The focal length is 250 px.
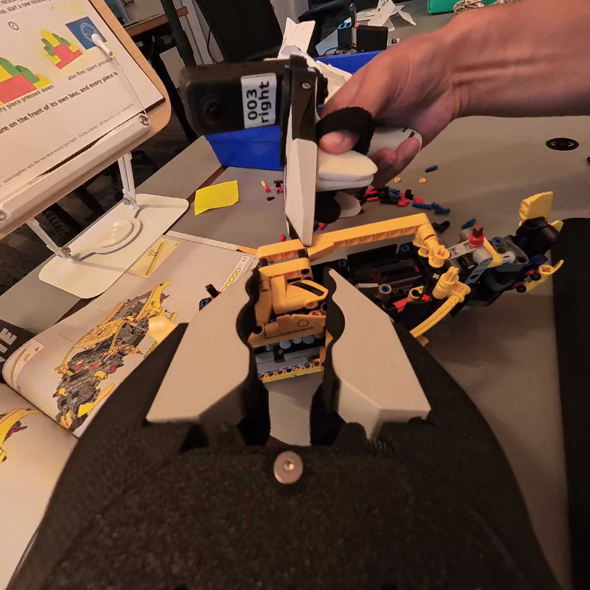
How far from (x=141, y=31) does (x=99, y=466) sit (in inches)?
82.97

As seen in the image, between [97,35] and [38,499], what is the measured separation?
461 mm

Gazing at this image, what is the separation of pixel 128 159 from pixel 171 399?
41.6cm

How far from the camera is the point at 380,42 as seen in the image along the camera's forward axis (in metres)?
0.701

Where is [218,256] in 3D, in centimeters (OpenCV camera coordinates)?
(-10.6, -5.3, 34.3)

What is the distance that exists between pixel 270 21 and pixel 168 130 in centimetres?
217.1

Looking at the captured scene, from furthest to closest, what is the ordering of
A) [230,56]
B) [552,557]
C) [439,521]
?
[230,56] → [552,557] → [439,521]

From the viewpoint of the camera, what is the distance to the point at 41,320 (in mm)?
335

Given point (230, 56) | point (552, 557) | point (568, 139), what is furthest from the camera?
point (230, 56)

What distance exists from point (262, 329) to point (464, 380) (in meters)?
0.175

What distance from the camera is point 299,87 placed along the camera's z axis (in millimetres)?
154

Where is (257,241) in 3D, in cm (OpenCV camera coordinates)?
(-5.2, -7.5, 34.7)

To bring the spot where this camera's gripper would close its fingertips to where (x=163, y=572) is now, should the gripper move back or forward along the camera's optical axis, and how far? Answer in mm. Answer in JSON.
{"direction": "back", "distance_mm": 115}

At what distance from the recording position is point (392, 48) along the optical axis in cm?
17.4

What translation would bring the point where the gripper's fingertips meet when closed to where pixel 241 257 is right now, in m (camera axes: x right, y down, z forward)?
(-0.071, -0.036, 0.180)

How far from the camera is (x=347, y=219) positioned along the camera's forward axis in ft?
1.100

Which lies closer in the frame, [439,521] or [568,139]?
[439,521]

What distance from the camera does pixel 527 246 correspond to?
0.500 feet

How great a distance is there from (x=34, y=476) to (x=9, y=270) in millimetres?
2310

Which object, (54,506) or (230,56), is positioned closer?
(54,506)

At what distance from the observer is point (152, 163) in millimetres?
2210

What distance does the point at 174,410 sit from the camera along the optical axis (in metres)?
0.064

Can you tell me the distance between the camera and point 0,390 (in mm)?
254

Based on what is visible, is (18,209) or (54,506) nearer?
(54,506)

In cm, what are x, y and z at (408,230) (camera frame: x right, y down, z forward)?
(6.8, -3.8, 14.8)

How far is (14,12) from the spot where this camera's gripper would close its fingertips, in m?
0.393

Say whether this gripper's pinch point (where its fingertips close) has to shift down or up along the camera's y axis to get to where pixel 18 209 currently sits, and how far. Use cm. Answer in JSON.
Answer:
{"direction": "up", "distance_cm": 6.8}
